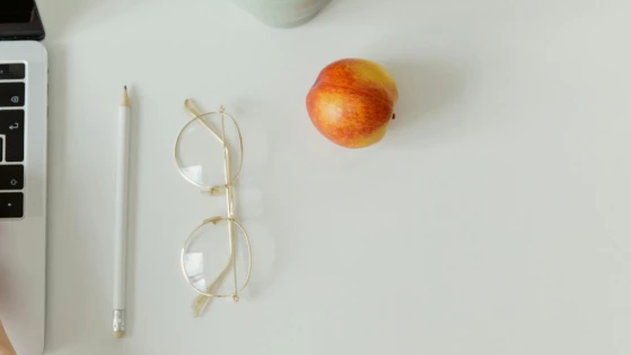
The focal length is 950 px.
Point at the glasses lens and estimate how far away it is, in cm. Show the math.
Pixel: (218, 259)
Edge pixels: (215, 295), (220, 221)
Apparent size = √((220 − 215)² + (295 − 221)²) = 74 px
Physical size ≈ 5.2 cm
Depth = focal length × physical size ÷ apparent size = 950 × 5.2 ÷ 74 = 66.8 cm
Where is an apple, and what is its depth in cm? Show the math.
Pixel: (352, 102)
Edge pixels: (321, 132), (387, 71)
Apparent size = √((387 − 321)² + (132 − 71)²) = 90 px
Physical size ≈ 6.1 cm
Depth = focal length × physical size ÷ apparent size = 950 × 6.1 ÷ 90 = 64.4 cm
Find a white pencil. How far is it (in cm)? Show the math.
Pixel: (122, 216)
Edge pixels: (117, 336), (126, 87)
Apparent size = √((126 − 117)² + (336 − 87)²) = 249 px
Physical size ≈ 17.4 cm
Depth = focal length × physical size ÷ apparent size = 950 × 17.4 ÷ 249 = 66.4 cm
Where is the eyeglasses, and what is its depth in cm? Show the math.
Pixel: (219, 233)
Edge pixels: (208, 113), (219, 296)
Apparent size = √((219 − 208)² + (296 − 113)²) = 183 px
Physical size ≈ 12.9 cm
Depth = focal length × physical size ÷ apparent size = 950 × 12.9 ÷ 183 = 67.0 cm
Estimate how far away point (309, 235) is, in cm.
66.5
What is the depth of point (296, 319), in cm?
65.6
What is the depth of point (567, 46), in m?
0.683
